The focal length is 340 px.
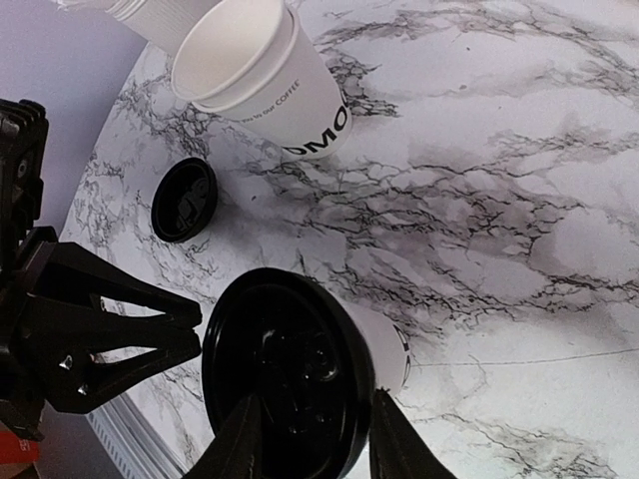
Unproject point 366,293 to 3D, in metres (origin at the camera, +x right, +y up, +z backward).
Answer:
(0.039, -0.040, -0.235)

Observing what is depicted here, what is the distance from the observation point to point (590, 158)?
0.566 ft

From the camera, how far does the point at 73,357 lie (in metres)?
0.120

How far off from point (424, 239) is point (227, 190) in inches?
7.63

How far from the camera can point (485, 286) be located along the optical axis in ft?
0.643

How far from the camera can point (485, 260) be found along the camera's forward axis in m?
0.199

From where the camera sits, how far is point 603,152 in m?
0.168

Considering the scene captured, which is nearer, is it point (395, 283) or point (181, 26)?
point (395, 283)

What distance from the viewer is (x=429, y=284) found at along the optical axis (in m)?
0.215

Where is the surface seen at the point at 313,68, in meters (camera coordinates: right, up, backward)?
(0.001, 0.106, -0.199)

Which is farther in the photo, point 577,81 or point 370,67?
point 370,67

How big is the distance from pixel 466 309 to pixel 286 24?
0.199m

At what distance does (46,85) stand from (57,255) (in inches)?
22.48

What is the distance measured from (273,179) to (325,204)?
0.061 meters

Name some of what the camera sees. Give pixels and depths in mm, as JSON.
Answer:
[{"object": "nested cups", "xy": [260, 79], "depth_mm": 171}, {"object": "spare lid", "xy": [186, 200], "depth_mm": 344}]

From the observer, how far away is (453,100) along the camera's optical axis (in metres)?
0.231

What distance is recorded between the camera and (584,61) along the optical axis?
18.0cm

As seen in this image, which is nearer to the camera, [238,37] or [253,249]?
[238,37]
